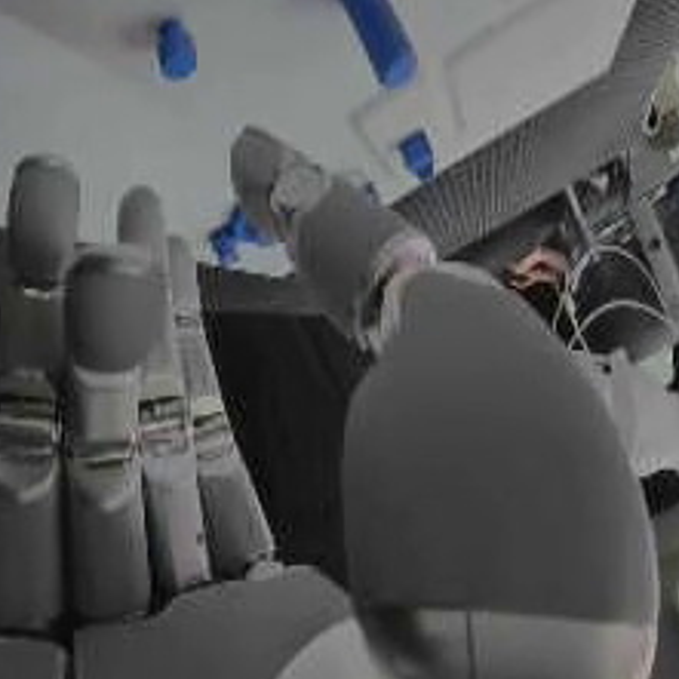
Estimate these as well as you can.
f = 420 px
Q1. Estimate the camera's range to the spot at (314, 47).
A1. 0.175 metres

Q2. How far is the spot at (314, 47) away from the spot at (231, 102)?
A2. 0.046 metres

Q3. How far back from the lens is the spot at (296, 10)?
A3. 0.148 metres

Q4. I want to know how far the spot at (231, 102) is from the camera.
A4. 0.183 metres

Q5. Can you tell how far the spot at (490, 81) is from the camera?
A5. 0.263 metres

